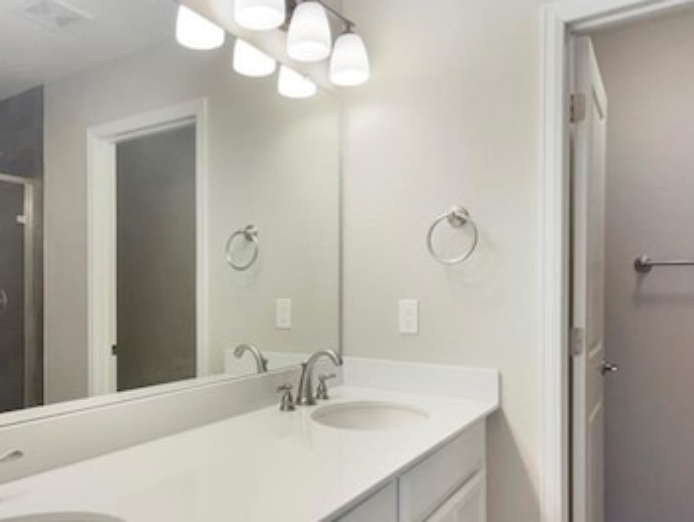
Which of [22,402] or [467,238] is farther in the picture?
[467,238]

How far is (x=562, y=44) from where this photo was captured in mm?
1733

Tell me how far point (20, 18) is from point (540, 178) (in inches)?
53.4

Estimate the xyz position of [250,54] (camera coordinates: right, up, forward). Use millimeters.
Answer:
(-300, 601, 1715)

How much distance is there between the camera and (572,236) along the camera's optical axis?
1748mm

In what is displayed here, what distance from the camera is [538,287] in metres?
1.67

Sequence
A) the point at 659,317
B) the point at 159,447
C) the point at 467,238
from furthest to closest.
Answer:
the point at 659,317 > the point at 467,238 > the point at 159,447

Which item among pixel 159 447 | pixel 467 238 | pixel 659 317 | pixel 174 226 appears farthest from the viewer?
pixel 659 317

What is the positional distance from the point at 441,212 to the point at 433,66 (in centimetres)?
48

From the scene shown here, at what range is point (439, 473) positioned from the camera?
1316 millimetres

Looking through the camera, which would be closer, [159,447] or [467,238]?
[159,447]

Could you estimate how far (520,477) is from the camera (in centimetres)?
165

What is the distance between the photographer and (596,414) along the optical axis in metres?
1.97

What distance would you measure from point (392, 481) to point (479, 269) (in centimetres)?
87

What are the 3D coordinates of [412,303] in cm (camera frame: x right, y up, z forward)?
(21, -15, 188)

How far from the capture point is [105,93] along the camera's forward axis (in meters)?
1.29

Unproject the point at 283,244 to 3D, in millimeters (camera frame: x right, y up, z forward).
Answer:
(-223, 48, 1871)

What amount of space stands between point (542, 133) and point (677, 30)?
49.2 inches

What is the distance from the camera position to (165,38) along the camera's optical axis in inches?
56.2

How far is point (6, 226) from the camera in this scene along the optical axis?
1.01 metres

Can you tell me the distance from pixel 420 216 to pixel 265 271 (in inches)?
21.4

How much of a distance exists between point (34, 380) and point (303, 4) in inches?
51.3

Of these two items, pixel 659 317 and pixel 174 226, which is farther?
pixel 659 317
